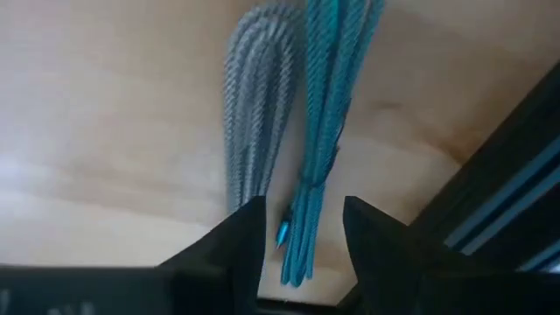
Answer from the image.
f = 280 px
Input: please estimate depth for the spot at pixel (297, 175)
Options: 10.5 inches | 2.7 inches | 1.4 inches | 5.4 inches
Output: 5.4 inches
Input: What's nearer the camera in this picture, the spot at pixel (260, 100) or the spot at pixel (480, 203)?
Options: the spot at pixel (260, 100) | the spot at pixel (480, 203)
Output: the spot at pixel (260, 100)
Input: Distance of the black frame rail located at (489, 193) from camera < 2 inches?
Options: Yes | No
Output: No
Input: the camera and the spot at pixel (416, 52) less than 5.1 inches apart?
Options: No | Yes
Output: Yes
